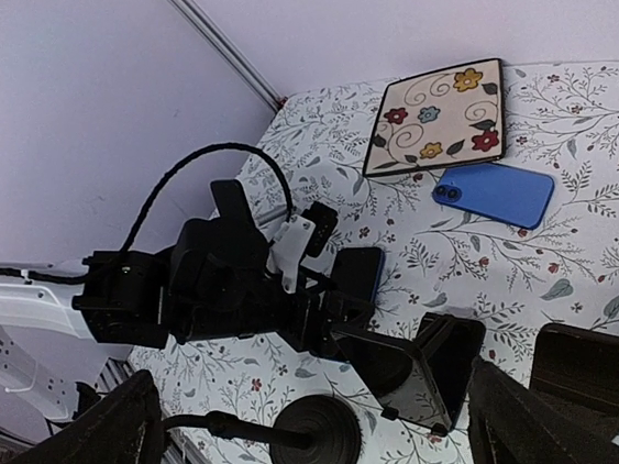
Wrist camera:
<question>Looking at the gripper, is the blue phone at (511, 196) off to its left or its right?</question>
<answer>right</answer>
<question>How far into the scene is the blue phone at (511, 196), counting from the camera?</question>
<answer>38.3 centimetres</answer>
